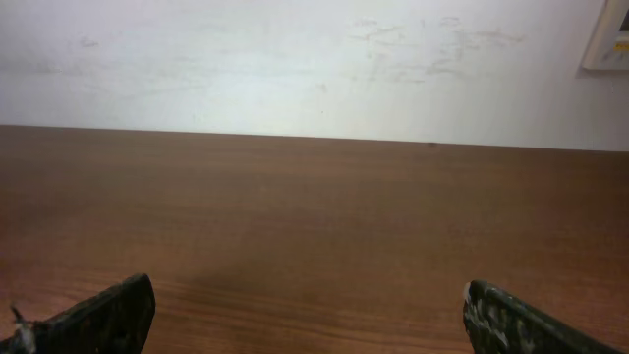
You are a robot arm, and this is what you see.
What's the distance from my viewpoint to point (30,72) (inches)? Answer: 26
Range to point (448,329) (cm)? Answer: 27
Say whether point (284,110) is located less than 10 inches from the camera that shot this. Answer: No
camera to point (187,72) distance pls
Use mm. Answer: 610
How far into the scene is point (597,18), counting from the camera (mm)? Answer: 478
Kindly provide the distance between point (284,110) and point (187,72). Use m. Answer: 0.20
